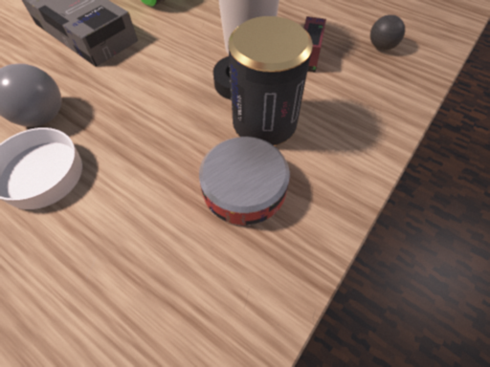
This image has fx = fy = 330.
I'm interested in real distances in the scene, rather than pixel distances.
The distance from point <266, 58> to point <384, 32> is 23cm.
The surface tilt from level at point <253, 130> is 90 degrees.
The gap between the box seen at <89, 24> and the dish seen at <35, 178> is 13cm.
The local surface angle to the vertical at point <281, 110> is 0 degrees.
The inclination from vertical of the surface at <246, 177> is 90 degrees.
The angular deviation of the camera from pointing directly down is 31 degrees.
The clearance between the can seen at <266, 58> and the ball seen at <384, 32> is 16cm.
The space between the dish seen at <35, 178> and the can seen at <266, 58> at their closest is 17cm.
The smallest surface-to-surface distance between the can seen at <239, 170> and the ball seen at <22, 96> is 18cm.
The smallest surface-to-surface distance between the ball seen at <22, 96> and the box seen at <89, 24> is 6cm.
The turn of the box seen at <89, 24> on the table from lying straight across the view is 40 degrees.
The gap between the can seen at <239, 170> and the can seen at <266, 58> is 1cm.
